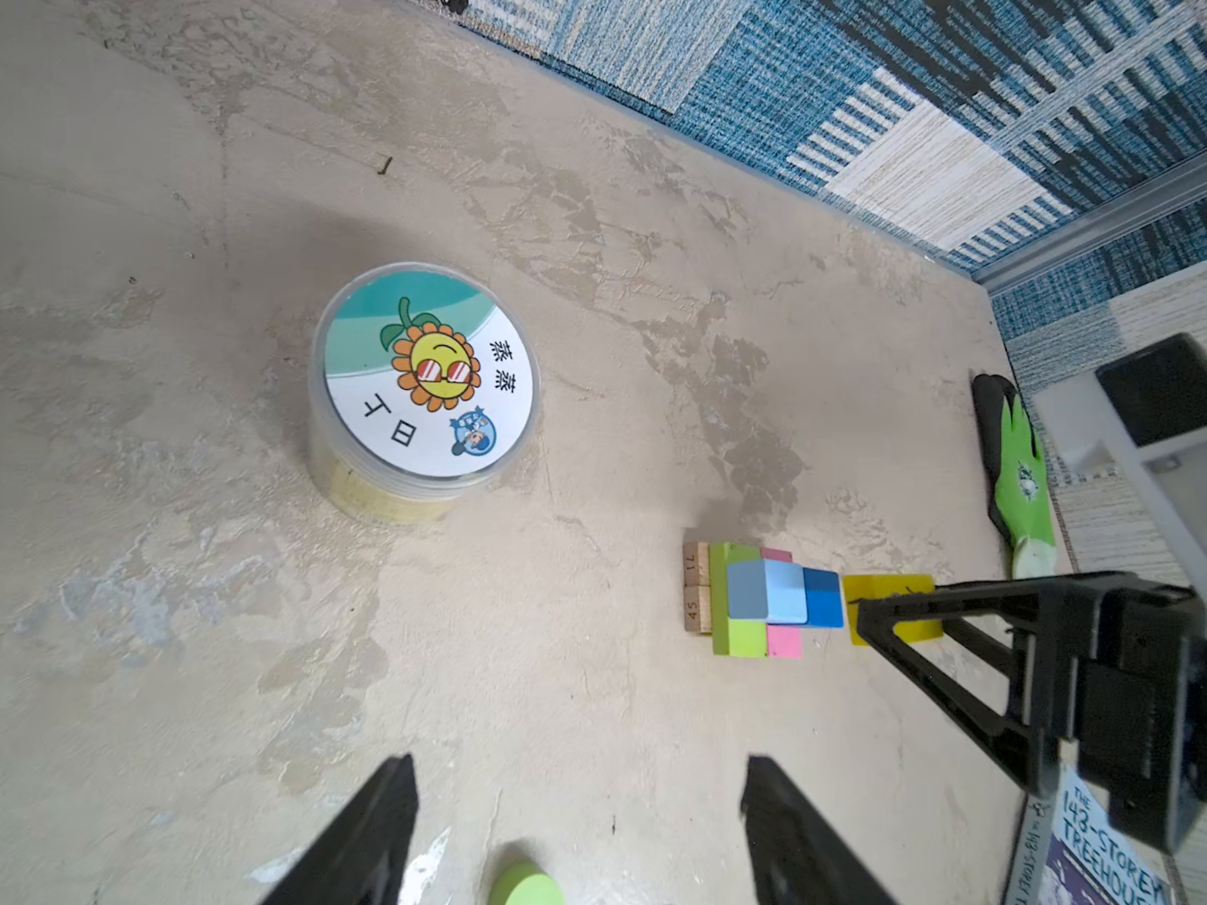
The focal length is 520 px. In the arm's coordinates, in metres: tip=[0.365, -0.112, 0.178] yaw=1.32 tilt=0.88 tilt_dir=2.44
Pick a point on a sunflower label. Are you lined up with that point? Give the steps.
Sunflower label: pixel (437, 416)
Going straight down, the gripper lands at: (400, 667)
Gap right in the image ≈ -0.011 m (as if seen from straight overhead; perspective puts the point's pixel right of the landing spot)
Gap up in the image ≈ 0.084 m
Image right, in the arm's axes = (cos(yaw), sin(yaw)) = (cos(1.32), sin(1.32)) = (0.248, 0.969)
Image up, in the arm's axes = (-sin(yaw), cos(yaw)) = (-0.969, 0.248)
Move = gap right × image right + gap up × image up = -0.011 × (0.248, 0.969) + 0.084 × (-0.969, 0.248) = (-0.084, 0.010) m
New position = tip + move = (0.365, -0.112) + (-0.084, 0.010) = (0.281, -0.102) m
Length of the move = √((-0.084)² + 0.010²) = 0.085 m
Lined up (within 0.02 m)? 0.085 ≥ 0.02, so no
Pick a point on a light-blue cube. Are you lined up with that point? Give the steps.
Light-blue cube: pixel (767, 584)
Going straight down, the gripper lands at: (400, 667)
Gap right in the image ≈ 0.175 m
Gap up in the image ≈ 0.034 m
Image right, in the arm's axes = (cos(yaw), sin(yaw)) = (cos(1.32), sin(1.32)) = (0.248, 0.969)
Image up, in the arm's axes = (-sin(yaw), cos(yaw)) = (-0.969, 0.248)
Move = gap right × image right + gap up × image up = 0.175 × (0.248, 0.969) + 0.034 × (-0.969, 0.248) = (0.010, 0.178) m
New position = tip + move = (0.365, -0.112) + (0.010, 0.178) = (0.375, 0.066) m
Length of the move = √(0.010² + 0.178²) = 0.178 m
Lined up (within 0.02 m)? 0.178 ≥ 0.02, so no
